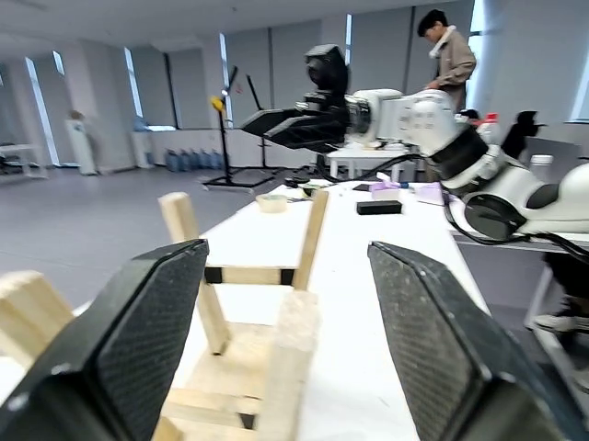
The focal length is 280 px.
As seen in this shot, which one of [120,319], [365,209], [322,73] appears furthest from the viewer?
[365,209]

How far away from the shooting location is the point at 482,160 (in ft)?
1.12

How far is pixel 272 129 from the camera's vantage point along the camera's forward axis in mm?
309

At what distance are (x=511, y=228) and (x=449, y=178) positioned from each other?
9.3cm

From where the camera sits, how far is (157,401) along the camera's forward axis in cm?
6.6

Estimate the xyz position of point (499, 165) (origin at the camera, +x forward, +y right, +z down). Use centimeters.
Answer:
(34.5, 25.3, -8.5)

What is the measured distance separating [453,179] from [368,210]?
609 millimetres

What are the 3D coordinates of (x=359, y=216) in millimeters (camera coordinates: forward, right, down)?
(959, 224, -65)

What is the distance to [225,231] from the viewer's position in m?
0.84

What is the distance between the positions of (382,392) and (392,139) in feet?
1.03

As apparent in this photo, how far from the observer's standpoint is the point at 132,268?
0.223 feet

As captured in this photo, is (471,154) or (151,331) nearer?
(151,331)

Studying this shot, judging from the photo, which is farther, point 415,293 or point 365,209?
point 365,209

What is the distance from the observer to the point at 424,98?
33.7 cm

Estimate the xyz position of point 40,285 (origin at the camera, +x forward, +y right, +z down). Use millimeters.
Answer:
(153, -140, 28)

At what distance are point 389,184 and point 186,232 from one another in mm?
1067

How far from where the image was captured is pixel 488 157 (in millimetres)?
340

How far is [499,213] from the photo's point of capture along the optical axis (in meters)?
0.34

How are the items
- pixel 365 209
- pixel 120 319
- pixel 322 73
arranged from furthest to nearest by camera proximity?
pixel 365 209
pixel 322 73
pixel 120 319

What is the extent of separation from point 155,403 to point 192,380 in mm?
311

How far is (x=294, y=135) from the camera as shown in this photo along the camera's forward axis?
0.31 metres

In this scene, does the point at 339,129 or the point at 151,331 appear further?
the point at 339,129

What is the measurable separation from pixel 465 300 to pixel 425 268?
12mm
